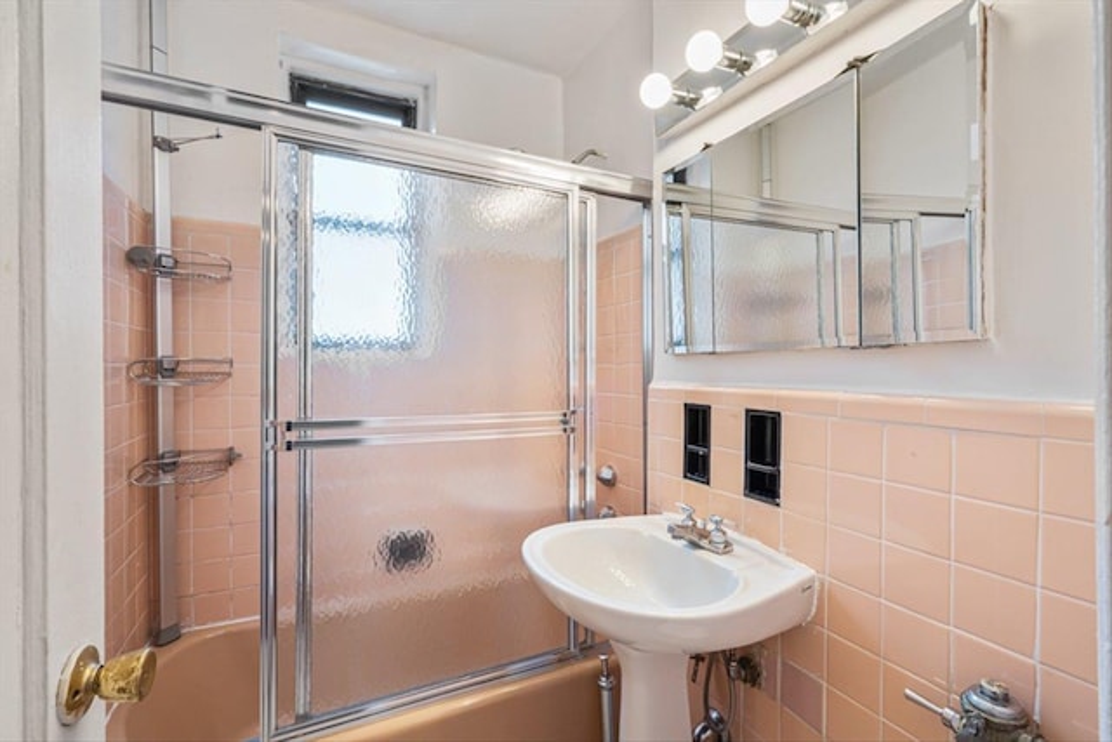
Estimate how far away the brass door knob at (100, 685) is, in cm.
40.6
